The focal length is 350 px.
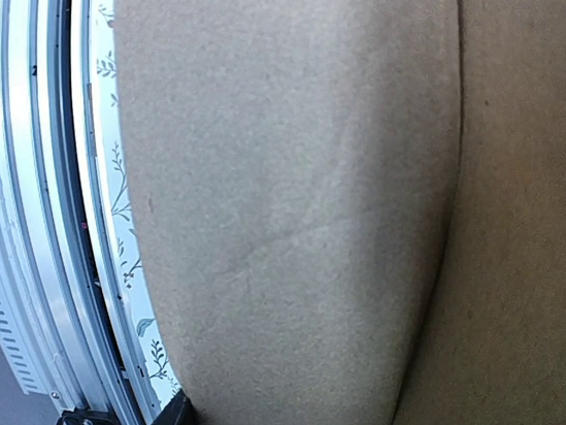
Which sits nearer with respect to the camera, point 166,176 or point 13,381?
point 166,176

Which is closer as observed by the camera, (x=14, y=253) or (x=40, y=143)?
(x=40, y=143)

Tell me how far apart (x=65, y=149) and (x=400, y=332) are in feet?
0.84

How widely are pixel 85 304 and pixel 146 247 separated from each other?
25.5cm

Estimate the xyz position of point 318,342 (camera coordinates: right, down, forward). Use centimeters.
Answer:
(0.7, 2.7, 7.0)

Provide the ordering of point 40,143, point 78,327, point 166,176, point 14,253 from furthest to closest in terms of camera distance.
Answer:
1. point 78,327
2. point 14,253
3. point 40,143
4. point 166,176

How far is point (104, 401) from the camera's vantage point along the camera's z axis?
11.74 inches

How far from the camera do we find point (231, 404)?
73 millimetres

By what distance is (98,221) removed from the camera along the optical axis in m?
0.25

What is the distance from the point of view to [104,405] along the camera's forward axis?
30.0cm

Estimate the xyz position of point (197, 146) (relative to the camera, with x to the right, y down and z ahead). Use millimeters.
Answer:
(-15, -12, 62)

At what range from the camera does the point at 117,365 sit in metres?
0.29

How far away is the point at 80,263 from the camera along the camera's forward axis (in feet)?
0.84

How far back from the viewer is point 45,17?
192 mm

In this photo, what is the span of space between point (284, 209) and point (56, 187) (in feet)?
0.79

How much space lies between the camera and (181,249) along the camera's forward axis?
67 millimetres

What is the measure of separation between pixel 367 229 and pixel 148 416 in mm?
357

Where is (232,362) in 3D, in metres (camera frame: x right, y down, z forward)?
(-0.011, 0.033, 0.071)

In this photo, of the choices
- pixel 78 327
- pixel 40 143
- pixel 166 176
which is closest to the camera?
pixel 166 176

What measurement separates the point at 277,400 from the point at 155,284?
38mm

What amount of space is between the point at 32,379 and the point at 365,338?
1.279 feet

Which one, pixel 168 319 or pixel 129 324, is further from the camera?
pixel 129 324

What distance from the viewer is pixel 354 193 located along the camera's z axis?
0.212ft
